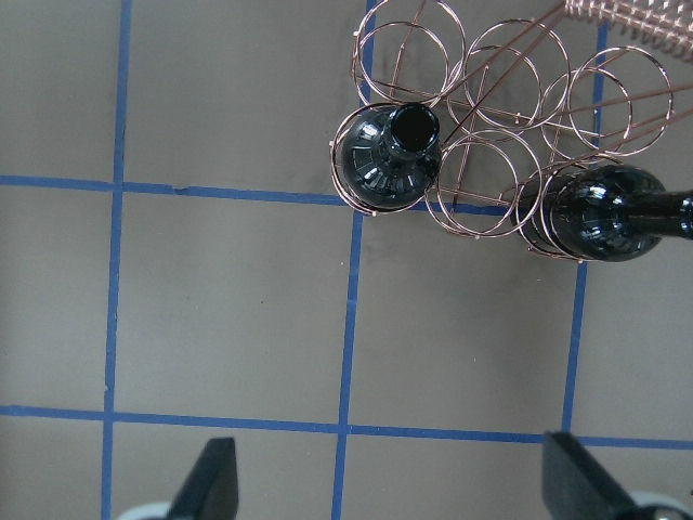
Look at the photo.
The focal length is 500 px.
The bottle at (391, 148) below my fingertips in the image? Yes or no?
No.
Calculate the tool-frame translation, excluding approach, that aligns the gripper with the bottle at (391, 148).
Right: 1.0 cm / up: 10.7 cm.
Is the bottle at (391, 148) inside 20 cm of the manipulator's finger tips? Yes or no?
Yes.
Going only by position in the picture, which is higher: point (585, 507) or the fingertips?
The fingertips.
